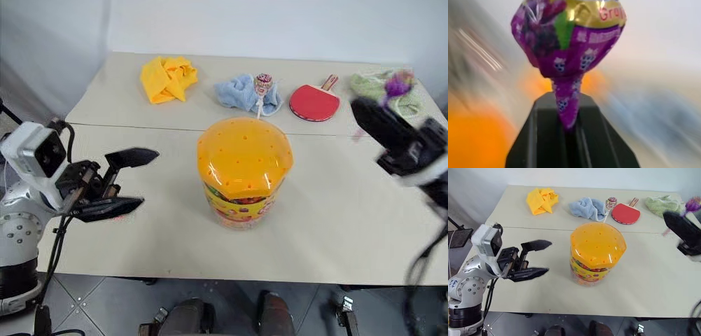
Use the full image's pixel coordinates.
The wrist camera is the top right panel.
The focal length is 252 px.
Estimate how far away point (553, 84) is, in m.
0.070
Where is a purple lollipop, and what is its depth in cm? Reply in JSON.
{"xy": [568, 30], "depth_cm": 6.3}
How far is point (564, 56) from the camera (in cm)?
6.5
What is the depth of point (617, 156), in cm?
6.3
